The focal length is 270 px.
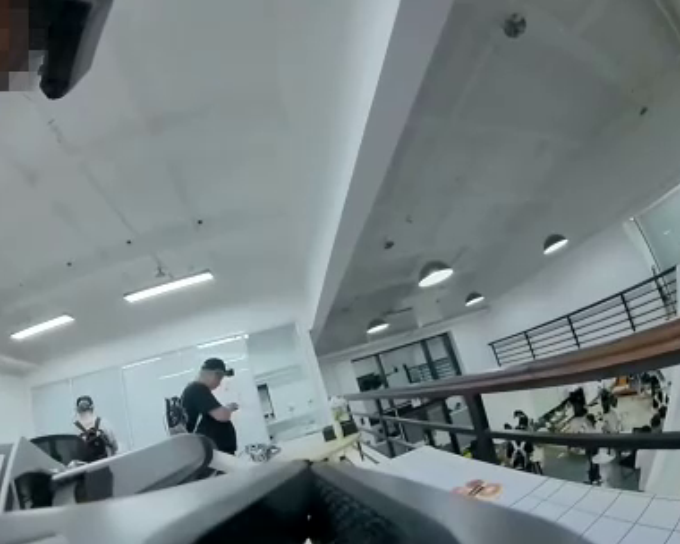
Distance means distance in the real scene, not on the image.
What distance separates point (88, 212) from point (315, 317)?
327.8cm

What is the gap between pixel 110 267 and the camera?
3.398 metres

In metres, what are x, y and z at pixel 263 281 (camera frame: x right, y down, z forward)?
(-1.292, 0.144, 4.512)

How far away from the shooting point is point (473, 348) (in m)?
6.388

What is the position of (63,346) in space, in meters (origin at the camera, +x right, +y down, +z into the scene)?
(-5.091, 1.101, 3.384)

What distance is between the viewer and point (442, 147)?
336.3 cm

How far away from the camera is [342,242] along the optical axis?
7.020 ft

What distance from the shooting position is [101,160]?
2163 millimetres

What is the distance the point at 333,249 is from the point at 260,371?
114.59 inches

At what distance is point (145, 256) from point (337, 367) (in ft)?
15.479

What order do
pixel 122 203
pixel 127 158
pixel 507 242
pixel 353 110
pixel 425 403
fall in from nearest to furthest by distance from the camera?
pixel 353 110 < pixel 127 158 < pixel 122 203 < pixel 507 242 < pixel 425 403

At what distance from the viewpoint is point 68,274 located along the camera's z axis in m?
3.080

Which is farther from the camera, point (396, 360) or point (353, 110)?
point (396, 360)

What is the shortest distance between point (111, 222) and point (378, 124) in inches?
135.80

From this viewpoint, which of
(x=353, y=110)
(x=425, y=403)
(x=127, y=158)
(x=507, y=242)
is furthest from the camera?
(x=425, y=403)

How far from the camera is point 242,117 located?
2.524 m

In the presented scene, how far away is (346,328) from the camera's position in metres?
6.144

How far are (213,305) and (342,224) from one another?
3.224 m

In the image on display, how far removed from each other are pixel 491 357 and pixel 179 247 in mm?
7320

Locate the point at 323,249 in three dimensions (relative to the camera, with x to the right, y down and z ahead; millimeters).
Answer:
(-153, -208, 2507)

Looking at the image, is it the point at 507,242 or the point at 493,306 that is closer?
the point at 507,242

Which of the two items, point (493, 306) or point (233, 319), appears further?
point (493, 306)

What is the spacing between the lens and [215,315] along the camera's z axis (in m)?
4.126
